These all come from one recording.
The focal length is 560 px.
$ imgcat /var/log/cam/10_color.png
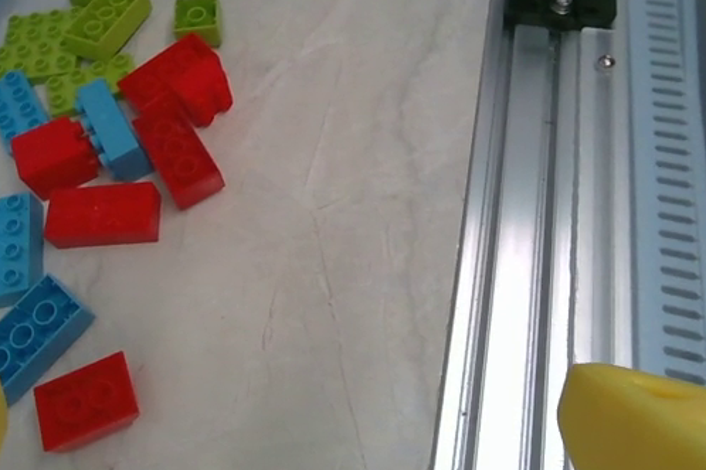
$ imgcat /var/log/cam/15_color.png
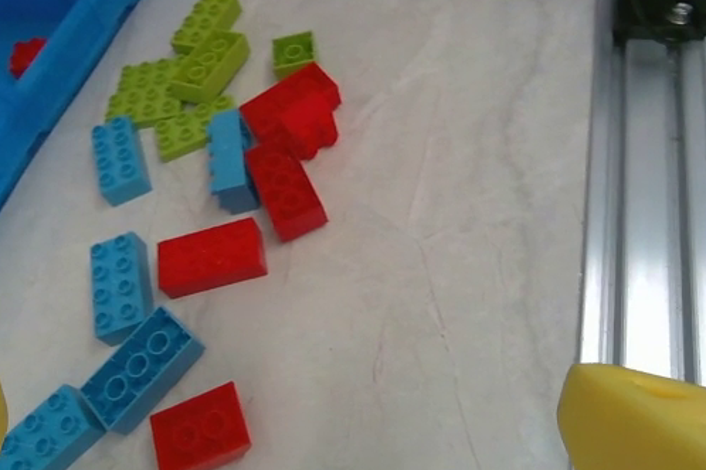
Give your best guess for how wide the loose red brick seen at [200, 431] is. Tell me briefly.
0.047 m wide.
